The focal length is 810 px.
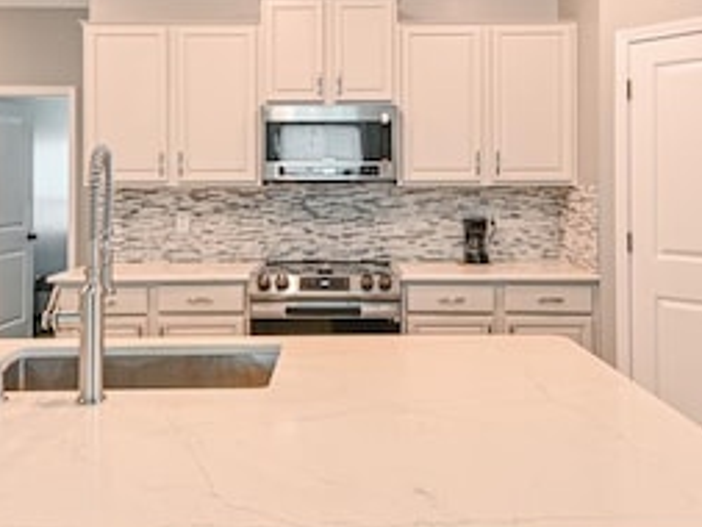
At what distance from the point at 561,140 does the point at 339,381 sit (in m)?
2.77

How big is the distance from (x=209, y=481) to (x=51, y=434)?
0.38 metres

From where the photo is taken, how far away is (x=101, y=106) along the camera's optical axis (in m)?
4.18

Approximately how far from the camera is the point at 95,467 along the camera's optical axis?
130cm

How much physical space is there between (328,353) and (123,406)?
605 mm

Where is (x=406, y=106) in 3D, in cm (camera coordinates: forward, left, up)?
(418, -29, 83)

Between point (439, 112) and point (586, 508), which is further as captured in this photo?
point (439, 112)

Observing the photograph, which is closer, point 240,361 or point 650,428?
point 650,428

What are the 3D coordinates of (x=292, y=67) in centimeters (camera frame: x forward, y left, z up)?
(413, 31, 103)

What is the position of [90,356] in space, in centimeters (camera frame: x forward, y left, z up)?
(164, 52, -18)

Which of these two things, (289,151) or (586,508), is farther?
(289,151)

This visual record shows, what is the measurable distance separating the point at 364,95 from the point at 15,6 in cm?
290

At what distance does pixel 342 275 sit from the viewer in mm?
4138

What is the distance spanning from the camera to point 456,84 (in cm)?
417

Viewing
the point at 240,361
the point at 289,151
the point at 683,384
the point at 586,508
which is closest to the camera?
the point at 586,508

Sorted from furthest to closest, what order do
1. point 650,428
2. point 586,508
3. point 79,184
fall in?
point 79,184, point 650,428, point 586,508

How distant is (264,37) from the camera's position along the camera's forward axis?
4.12 m

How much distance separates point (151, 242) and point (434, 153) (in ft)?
5.48

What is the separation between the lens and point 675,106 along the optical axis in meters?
3.42

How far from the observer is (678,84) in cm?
340

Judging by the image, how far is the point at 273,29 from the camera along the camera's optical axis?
4111mm

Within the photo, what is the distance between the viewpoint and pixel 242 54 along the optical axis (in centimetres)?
416

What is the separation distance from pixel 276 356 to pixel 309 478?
0.88 meters
